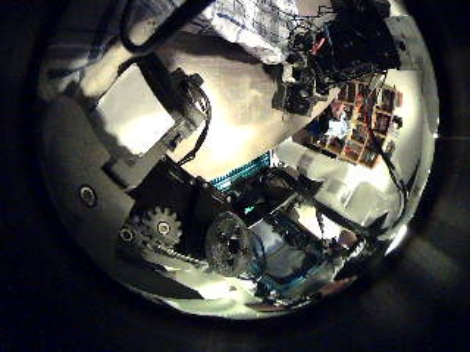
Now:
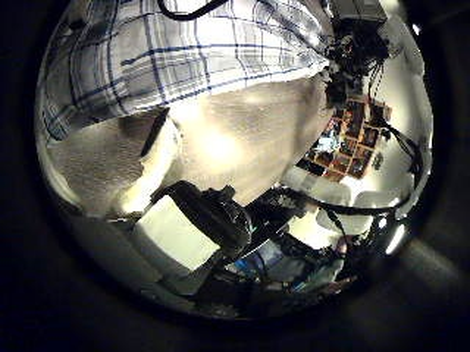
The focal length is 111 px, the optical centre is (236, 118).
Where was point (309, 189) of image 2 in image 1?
[307, 167]
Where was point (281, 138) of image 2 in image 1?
[259, 99]
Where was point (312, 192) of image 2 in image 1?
[310, 170]
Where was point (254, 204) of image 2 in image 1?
[252, 182]
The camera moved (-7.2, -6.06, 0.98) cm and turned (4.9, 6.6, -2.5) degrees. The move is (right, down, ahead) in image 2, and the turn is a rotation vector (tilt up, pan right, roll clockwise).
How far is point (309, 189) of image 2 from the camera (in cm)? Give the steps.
In image 1: (307, 167)
Lens distortion: too large to triangulate
Depth by eye ≈ 30.6 cm
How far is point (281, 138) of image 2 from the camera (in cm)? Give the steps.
In image 1: (259, 99)
Lens distortion: small
Without the rotation = (259, 99) rotated by (-4.9, -6.6, 2.5) degrees = (246, 110)
Shift in x = 246 − 281 = -35 px
Pixels from centre = 246 − 236 = 10 px
Depth = (focal length × move right − pixels from centre × move ahead) / shift = (111 × (-7.2) − 10 × 0.98) / (-35) = (-799.2 − 9.8) / (-35) = -809 / (-35) = 23.1 cm
